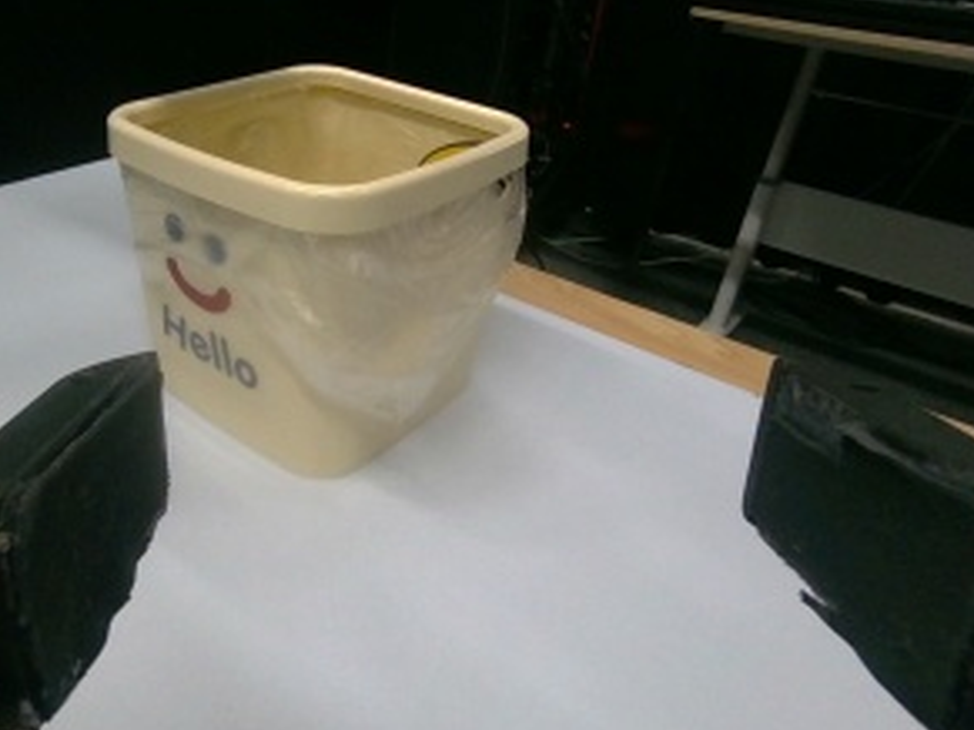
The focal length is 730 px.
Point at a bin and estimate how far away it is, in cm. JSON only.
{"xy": [322, 262], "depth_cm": 28.4}
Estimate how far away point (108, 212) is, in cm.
60.9
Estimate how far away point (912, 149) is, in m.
1.655
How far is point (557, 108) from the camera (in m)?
2.097
